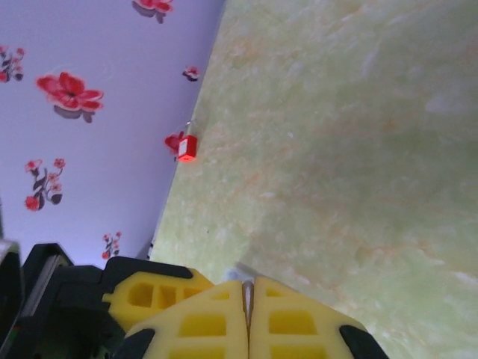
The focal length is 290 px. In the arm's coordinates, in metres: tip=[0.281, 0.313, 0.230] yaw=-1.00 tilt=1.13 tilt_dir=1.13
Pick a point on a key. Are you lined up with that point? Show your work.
Key: pixel (244, 289)
Where the gripper would land, going straight down: (459, 303)
Gap right in the picture ≈ 0.009 m (measured parallel to the ground, though from here the point appears left of the landing spot)
Gap up in the picture ≈ 0.000 m
Picture right, in the arm's axes = (cos(yaw), sin(yaw)) = (cos(-1.00), sin(-1.00)) = (0.540, -0.841)
Picture up, in the arm's axes = (-sin(yaw), cos(yaw)) = (0.841, 0.540)
Move = gap right × picture right + gap up × picture up = 0.009 × (0.540, -0.841) + 0.000 × (0.841, 0.540) = (0.005, -0.008) m
New position = tip + move = (0.281, 0.313) + (0.005, -0.008) = (0.286, 0.305) m
Distance to move = √(0.005² + (-0.008)²) = 0.009 m
Lined up (within 0.02 m)? 0.009 < 0.02, so yes
